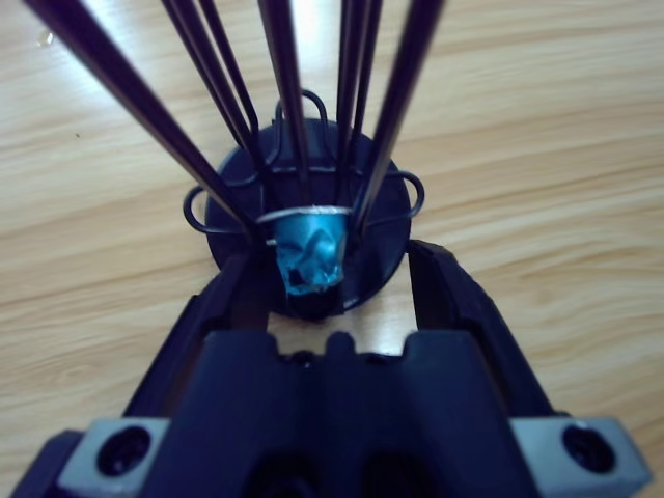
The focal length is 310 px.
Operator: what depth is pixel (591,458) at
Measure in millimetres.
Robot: 46 mm
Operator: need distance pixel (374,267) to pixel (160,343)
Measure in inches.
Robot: 4.7 in
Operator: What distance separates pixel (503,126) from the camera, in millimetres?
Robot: 188 mm
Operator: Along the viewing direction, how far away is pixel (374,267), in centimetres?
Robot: 16.2 cm
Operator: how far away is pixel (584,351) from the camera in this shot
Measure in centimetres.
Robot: 17.0 cm
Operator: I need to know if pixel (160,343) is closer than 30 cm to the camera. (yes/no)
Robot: yes
